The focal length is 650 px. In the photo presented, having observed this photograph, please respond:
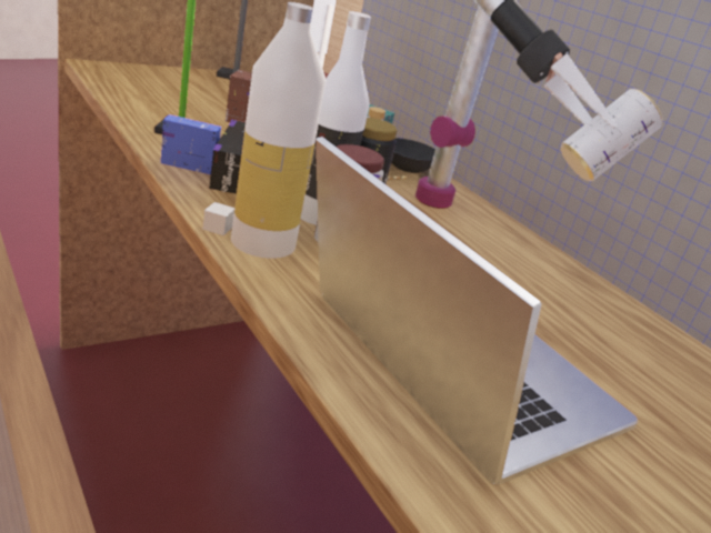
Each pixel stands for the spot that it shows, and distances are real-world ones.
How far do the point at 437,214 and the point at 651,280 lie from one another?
406 millimetres

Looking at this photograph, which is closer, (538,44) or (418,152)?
(538,44)

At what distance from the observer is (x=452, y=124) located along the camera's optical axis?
107.3 centimetres

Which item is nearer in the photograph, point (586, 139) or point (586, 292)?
point (586, 139)

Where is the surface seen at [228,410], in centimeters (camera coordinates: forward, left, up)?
(175.0, 33.9, -38.4)

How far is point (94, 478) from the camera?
1.48 meters

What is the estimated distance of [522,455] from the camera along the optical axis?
60.8 cm

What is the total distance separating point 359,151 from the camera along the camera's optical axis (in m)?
0.89

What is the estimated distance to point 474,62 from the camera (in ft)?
3.38

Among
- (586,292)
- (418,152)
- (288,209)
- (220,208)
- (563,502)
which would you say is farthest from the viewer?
(418,152)

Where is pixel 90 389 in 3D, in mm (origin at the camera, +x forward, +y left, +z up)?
(1718, 688, -319)

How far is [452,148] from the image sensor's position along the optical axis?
110.1 cm

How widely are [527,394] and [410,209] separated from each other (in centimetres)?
26.3

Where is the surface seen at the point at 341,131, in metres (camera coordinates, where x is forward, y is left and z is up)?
(0.913, 0.019, 0.189)

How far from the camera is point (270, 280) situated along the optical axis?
2.675ft

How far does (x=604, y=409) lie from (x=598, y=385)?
42mm

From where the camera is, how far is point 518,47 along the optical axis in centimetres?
89.1

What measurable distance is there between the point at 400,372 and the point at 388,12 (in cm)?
128.4

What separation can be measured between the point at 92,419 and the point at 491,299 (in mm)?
1401

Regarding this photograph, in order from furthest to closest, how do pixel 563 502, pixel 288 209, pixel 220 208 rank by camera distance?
pixel 220 208 → pixel 288 209 → pixel 563 502

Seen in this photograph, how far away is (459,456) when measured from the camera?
1.991ft

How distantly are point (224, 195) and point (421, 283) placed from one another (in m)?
0.51
